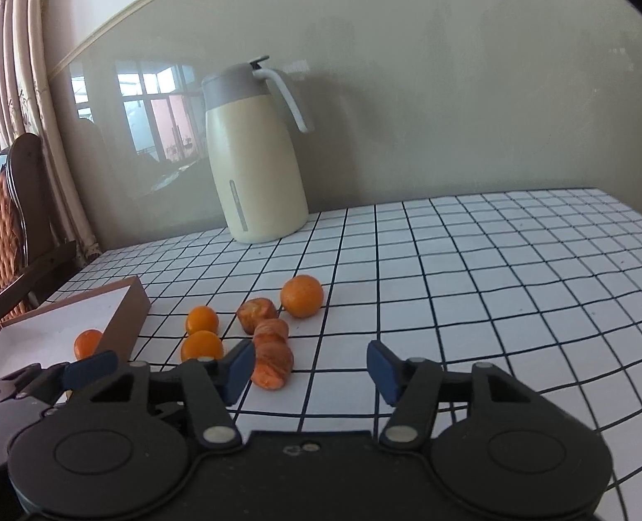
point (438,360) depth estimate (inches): 7.8
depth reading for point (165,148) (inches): 21.7
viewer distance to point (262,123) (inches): 15.5
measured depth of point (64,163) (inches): 22.2
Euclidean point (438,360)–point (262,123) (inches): 14.3
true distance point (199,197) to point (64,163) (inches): 17.0
